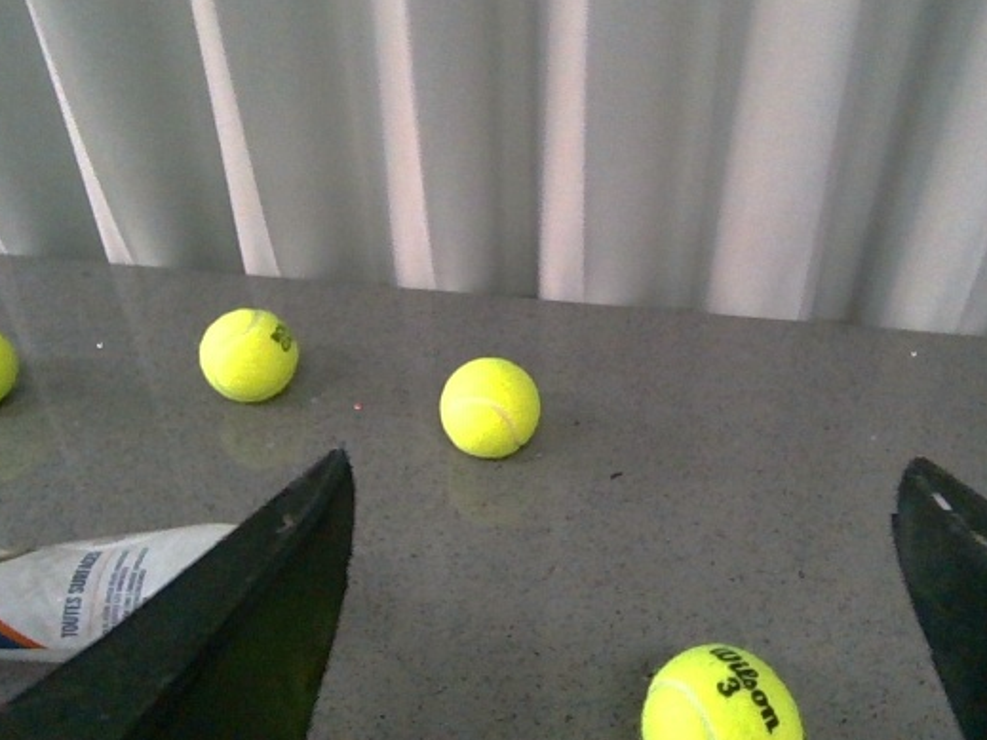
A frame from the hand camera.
Looking at the image, how far left or right of the fingertips is the tennis ball? Tell me briefly. Answer: 6.0 centimetres right, roughly.
Report the distance the tennis ball lies ahead of the fingertips along the gripper's heading. Tell me briefly. Answer: Estimated 10.7 centimetres.
What vertical offset, in the gripper frame, lies between the tennis ball and the gripper's approach axis? Answer in a sentence. Answer: Jog 22.0 centimetres down.
